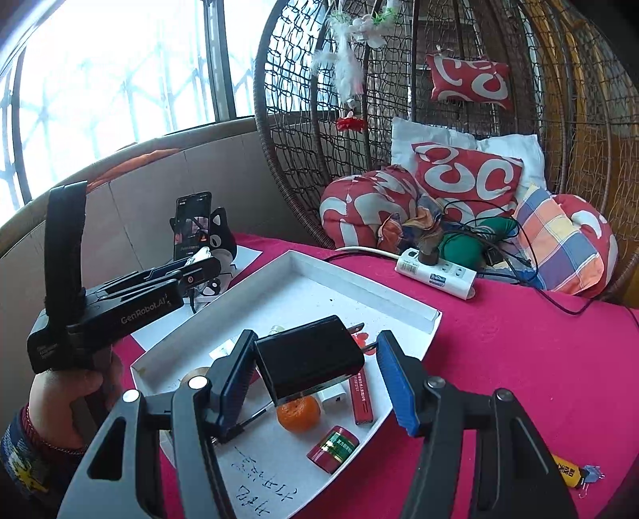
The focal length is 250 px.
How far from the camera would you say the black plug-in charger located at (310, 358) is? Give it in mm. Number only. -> 100
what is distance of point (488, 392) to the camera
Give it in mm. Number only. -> 193
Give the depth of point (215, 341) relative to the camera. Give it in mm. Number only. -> 302
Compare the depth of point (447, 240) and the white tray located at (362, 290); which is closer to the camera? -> white tray located at (362, 290)
